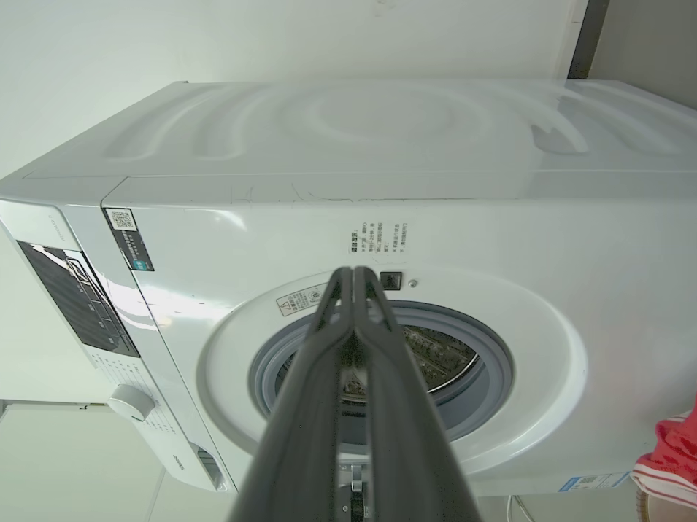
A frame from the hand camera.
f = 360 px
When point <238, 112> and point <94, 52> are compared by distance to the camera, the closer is point <238, 112>.
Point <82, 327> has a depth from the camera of 406 millimeters.
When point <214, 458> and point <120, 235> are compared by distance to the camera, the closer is point <120, 235>.
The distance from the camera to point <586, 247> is 314 millimeters.
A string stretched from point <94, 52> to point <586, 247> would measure 982 millimeters.
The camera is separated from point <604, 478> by 626 millimeters.
